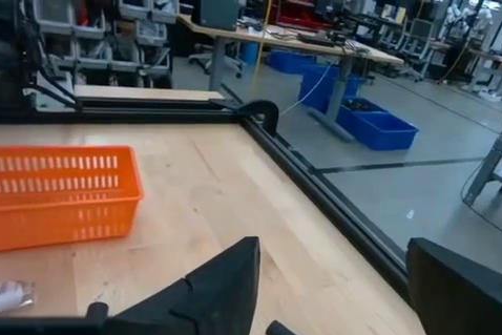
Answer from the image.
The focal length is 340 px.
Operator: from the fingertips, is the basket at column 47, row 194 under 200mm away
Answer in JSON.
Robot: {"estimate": false}
